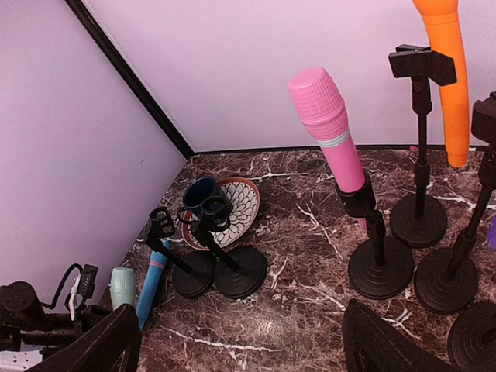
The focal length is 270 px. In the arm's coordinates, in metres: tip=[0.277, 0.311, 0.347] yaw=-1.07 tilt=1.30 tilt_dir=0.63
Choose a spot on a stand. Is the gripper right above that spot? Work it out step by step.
Stand: at (419, 218)
Spot straight below the gripper: below the picture
Error right in the picture ≈ 0.188 m
Error up in the picture ≈ 0.208 m
Picture right, in the arm's axes = (cos(yaw), sin(yaw)) = (cos(-1.07), sin(-1.07)) = (0.480, -0.877)
Picture up, in the arm's axes = (-sin(yaw), cos(yaw)) = (0.877, 0.480)
Move = error right · picture right + error up · picture up = 0.188 · (0.480, -0.877) + 0.208 · (0.877, 0.480) = (0.273, -0.065) m
New position = tip + move = (0.277, 0.311) + (0.273, -0.065) = (0.550, 0.246) m
Distance to move = √(0.273² + (-0.065)²) = 0.281 m
Lined up (within 0.02 m)? 0.281 ≥ 0.02, so no
